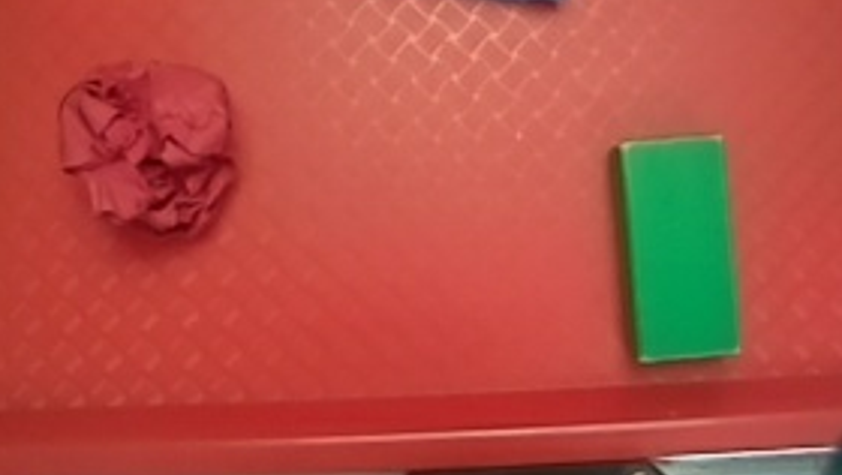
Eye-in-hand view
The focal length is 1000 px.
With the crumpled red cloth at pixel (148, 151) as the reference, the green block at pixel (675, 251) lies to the right in the picture.
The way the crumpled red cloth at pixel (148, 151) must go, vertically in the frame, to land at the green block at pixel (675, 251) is down.
